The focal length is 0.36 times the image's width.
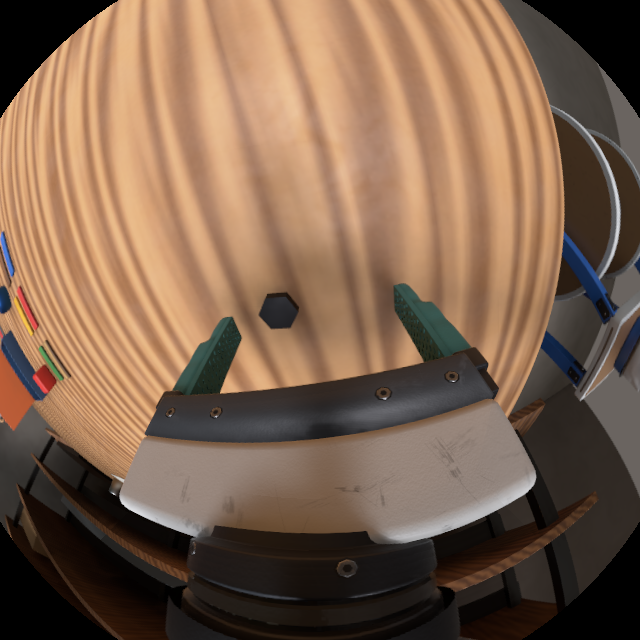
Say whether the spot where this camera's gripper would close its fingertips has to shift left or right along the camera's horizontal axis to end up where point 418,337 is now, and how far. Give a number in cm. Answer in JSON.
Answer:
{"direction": "right", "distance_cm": 5.5}

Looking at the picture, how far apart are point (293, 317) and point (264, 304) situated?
0.025m

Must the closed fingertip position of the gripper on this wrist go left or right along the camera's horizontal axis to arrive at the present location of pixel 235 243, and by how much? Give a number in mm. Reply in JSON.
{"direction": "left", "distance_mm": 57}

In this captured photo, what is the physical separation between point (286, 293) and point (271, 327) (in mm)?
31

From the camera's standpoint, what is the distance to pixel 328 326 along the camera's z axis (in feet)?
0.631

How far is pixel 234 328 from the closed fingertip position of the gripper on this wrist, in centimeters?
5.6

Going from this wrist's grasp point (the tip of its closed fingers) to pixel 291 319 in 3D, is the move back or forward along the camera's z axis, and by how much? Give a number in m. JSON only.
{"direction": "forward", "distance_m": 0.025}

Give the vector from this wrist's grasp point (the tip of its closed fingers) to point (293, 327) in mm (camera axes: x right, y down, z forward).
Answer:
(-18, 11, 40)

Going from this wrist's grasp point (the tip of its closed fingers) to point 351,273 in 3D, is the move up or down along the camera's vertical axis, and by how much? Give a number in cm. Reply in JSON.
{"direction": "up", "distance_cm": 3.0}

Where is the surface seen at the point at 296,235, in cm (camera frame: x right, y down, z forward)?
(-1.7, -6.0, 15.3)

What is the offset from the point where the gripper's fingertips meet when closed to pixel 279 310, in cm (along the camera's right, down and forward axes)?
(-2.6, -0.2, 1.9)

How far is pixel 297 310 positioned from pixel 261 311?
0.028m

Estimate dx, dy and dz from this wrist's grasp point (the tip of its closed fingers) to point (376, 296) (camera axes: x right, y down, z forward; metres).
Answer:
(0.050, -0.014, 0.026)

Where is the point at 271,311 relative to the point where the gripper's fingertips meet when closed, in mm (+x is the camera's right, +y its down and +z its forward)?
(-32, -2, 20)

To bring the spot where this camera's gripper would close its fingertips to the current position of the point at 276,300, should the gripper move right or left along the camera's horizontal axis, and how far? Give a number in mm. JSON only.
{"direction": "left", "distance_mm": 28}

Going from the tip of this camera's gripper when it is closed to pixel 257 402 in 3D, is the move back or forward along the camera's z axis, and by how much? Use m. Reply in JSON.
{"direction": "back", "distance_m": 0.089}

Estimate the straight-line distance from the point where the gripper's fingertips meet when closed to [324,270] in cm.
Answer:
3.6

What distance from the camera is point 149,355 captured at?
0.209 m

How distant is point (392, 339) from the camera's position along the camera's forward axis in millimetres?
201

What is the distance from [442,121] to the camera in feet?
0.342
